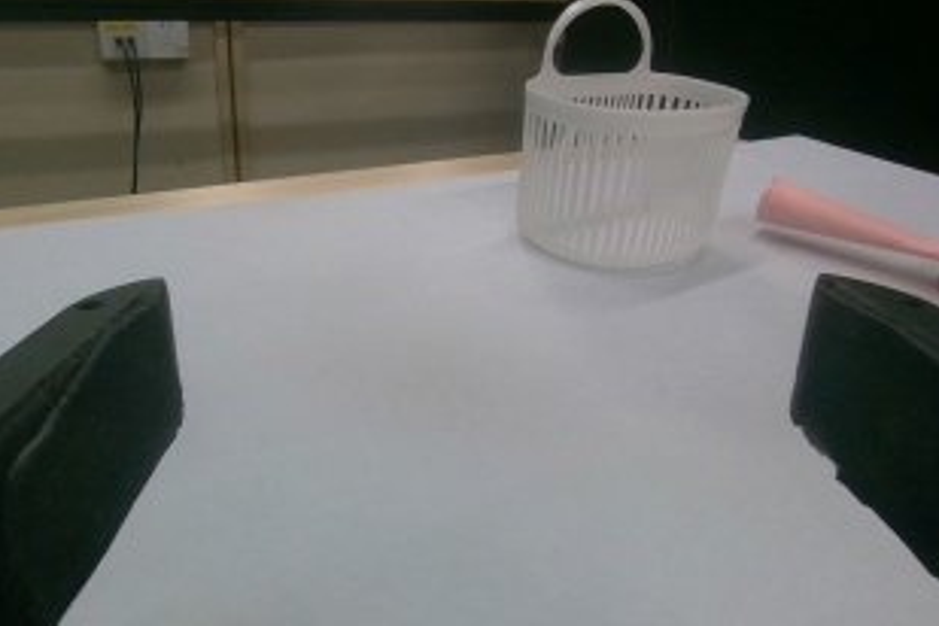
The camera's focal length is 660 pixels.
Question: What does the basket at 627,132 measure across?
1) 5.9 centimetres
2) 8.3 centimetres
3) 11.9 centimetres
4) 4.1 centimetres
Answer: 3

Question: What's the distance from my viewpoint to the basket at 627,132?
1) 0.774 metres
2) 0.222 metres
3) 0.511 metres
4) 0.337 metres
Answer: 4

